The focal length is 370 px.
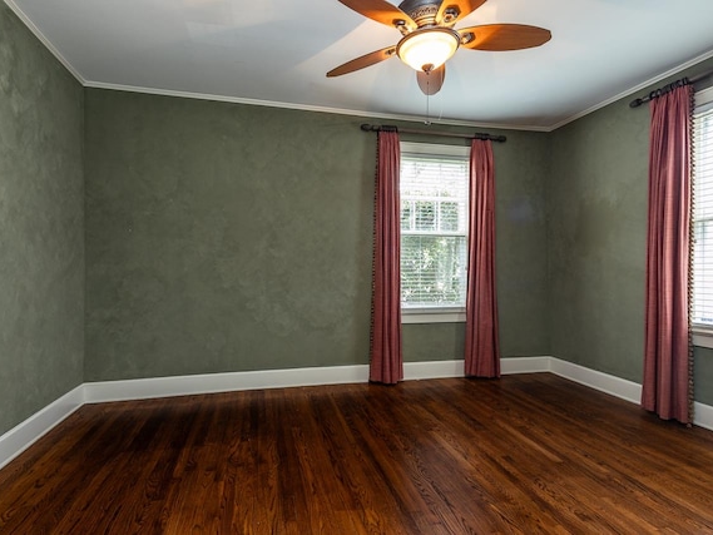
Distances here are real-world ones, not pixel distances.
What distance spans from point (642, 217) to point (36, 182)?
469cm

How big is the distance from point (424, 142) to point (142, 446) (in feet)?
12.0

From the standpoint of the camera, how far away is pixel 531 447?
2467 millimetres

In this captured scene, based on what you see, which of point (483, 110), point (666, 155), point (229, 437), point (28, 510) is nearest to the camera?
point (28, 510)

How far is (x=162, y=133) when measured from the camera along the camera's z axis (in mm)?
3299

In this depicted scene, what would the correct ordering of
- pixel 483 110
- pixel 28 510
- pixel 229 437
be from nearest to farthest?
pixel 28 510
pixel 229 437
pixel 483 110

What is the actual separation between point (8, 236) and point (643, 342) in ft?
15.5

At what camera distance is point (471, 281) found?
4.00 metres

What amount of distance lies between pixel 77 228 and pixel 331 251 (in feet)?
7.15

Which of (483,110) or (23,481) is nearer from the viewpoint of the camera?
(23,481)

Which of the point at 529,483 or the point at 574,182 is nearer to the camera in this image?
the point at 529,483

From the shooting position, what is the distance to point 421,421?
9.40 feet

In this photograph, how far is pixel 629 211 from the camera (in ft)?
11.2

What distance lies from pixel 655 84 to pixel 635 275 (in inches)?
63.1

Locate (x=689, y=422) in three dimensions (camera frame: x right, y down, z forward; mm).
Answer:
(2467, 1152, 2848)

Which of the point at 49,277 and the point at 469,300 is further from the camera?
the point at 469,300

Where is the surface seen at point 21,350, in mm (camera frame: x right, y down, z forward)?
(-2108, 520, 2277)

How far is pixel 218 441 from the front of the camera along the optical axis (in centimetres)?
249

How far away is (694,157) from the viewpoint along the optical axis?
2887 mm

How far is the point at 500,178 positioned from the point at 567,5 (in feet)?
6.80

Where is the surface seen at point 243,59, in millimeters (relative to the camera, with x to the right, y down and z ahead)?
(-854, -1569, 2784)

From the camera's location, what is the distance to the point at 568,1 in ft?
7.28

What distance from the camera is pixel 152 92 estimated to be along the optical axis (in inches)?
128
